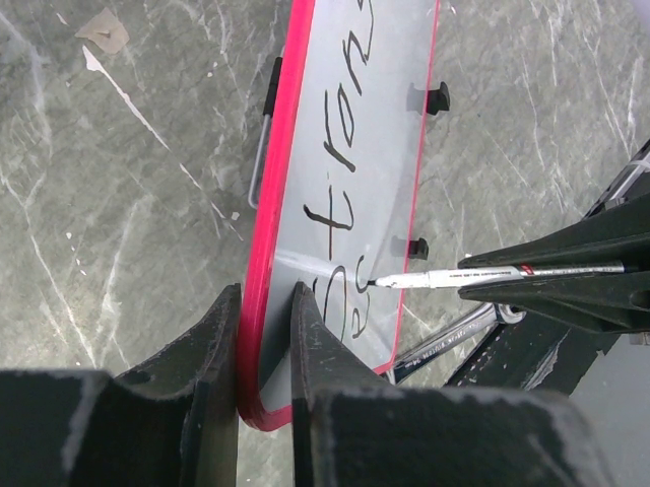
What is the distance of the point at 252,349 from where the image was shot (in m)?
0.114

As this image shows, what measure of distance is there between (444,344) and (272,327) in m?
0.347

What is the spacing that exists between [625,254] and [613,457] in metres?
0.430

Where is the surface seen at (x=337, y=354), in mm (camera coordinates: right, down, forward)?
(2, 22, 89)

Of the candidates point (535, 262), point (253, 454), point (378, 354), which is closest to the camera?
point (535, 262)

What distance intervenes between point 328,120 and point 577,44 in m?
0.537

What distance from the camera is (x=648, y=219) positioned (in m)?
0.196

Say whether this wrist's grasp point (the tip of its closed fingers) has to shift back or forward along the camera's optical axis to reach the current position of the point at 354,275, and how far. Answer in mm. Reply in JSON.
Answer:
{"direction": "forward", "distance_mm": 68}

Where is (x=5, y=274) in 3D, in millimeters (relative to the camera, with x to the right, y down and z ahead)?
(-227, 22, 290)

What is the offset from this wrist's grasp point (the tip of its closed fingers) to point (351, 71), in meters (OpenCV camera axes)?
(0.030, -0.089, 0.033)

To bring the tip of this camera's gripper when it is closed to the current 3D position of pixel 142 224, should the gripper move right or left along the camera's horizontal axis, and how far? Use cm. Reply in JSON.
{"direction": "left", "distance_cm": 12.4}

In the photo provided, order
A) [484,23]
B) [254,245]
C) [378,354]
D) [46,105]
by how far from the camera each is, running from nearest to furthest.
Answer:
1. [254,245]
2. [378,354]
3. [46,105]
4. [484,23]

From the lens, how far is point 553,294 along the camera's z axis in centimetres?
21.3

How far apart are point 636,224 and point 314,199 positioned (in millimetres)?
146

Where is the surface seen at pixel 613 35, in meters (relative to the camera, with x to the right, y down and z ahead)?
(0.364, -0.264, 0.584)

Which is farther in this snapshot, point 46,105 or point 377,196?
point 46,105

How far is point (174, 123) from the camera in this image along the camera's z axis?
0.347 m

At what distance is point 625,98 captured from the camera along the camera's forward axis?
584 millimetres

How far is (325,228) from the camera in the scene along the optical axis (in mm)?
166

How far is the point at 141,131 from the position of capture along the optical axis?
0.336 metres

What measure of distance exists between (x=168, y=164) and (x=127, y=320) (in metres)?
0.126

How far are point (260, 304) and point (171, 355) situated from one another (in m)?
0.035

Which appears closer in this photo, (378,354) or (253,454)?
(378,354)

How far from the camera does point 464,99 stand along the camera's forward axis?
47.5 cm

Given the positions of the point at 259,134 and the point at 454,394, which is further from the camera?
the point at 259,134

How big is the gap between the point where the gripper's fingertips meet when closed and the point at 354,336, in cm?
9.0

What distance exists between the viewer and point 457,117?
1.541ft
